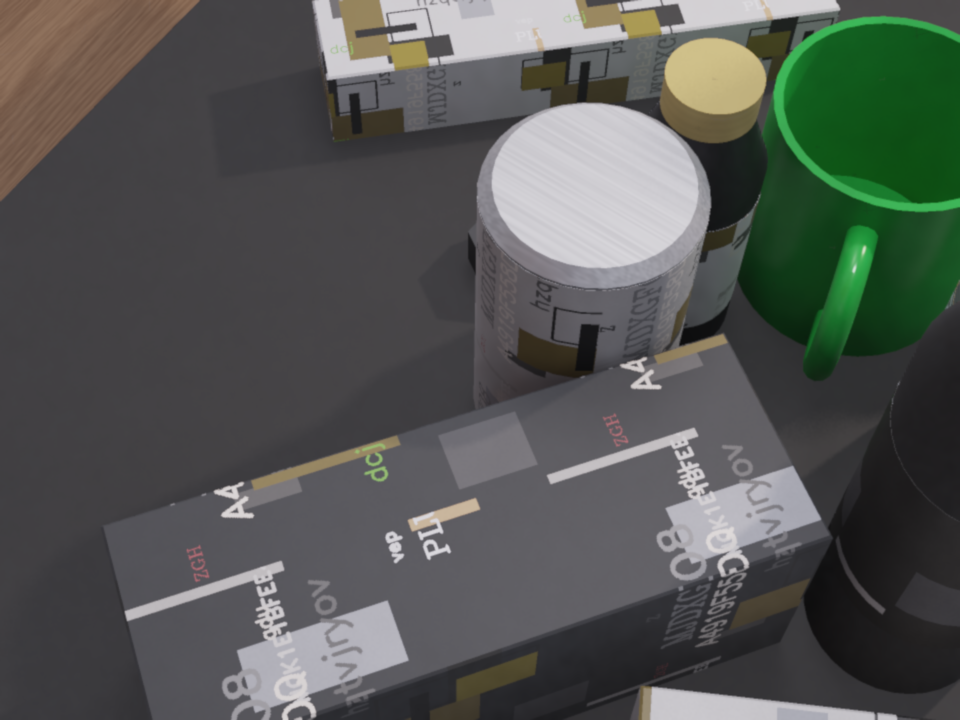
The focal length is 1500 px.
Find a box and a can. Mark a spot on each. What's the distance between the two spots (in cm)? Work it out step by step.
Box: at (482, 559), depth ≈ 40.4 cm
Can: at (582, 247), depth ≈ 40.8 cm
Difference across the image ≈ 8.9 cm
Depth difference = 40.8 − 40.4 = 0.4 cm
Straight-line distance = √(difference across the image² + depth difference²) = √(8.9² + 0.4²) = 8.9 cm
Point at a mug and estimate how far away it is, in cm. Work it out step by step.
Location: (874, 144)
Edges: (848, 20), (848, 355)
Size in the image = 355 − 20 = 335 px
Actual size ≈ 11.6 cm
Distance from the camera = focal length × actual size ÷ size in the image = 1500 × 11.6 ÷ 335 = 51.9 cm
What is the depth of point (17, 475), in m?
0.506
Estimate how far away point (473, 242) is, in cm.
53.8
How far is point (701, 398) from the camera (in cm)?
43.1
